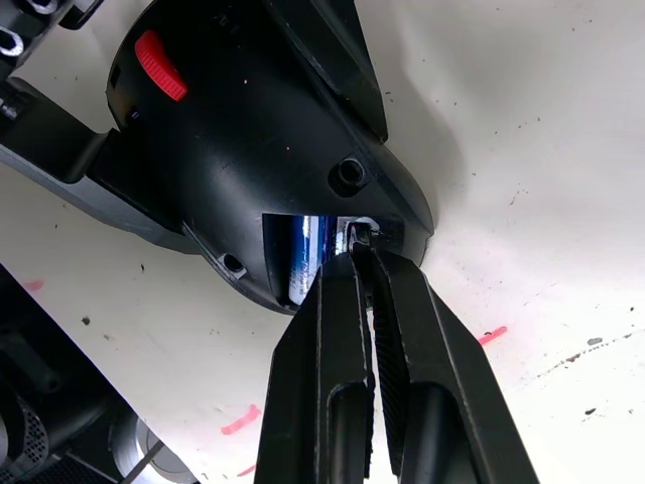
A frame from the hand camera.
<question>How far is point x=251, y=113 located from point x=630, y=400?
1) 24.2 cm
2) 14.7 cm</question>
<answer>2) 14.7 cm</answer>
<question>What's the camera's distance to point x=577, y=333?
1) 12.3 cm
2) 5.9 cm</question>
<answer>1) 12.3 cm</answer>
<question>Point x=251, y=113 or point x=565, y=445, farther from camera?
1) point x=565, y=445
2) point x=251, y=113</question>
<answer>1) point x=565, y=445</answer>
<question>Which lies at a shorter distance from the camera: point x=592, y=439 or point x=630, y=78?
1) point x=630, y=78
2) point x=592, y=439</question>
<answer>1) point x=630, y=78</answer>
